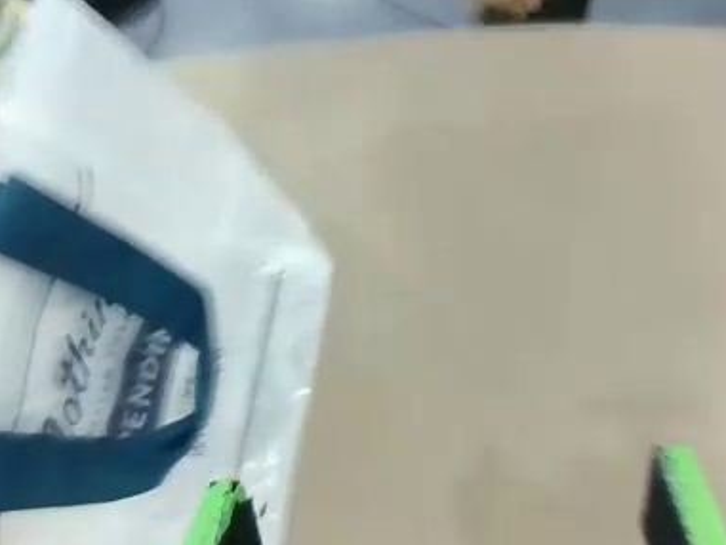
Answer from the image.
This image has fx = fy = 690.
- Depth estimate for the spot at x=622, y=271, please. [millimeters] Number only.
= 444
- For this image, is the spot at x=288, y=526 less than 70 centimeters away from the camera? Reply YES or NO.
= YES
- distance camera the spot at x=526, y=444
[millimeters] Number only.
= 429
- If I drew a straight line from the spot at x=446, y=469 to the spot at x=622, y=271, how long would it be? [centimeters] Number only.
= 17.6
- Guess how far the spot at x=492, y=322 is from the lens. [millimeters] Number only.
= 465
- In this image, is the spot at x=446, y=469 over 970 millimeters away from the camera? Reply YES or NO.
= NO
